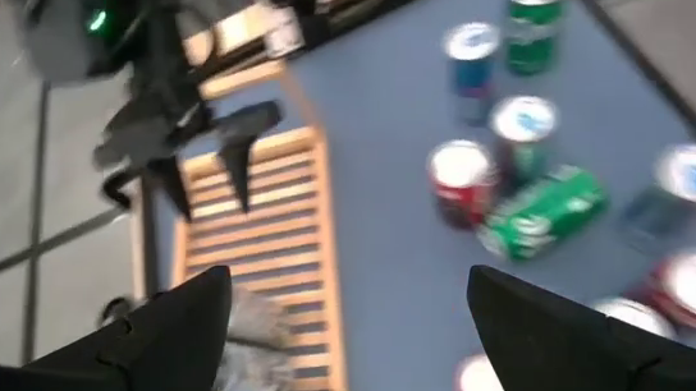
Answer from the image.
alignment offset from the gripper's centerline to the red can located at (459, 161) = 0.138 metres right / 0.040 metres down
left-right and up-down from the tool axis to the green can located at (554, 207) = 0.242 metres right / 0.088 metres down
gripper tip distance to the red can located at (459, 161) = 0.345 metres
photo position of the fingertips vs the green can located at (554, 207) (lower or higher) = lower
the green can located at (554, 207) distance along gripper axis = 0.310 metres
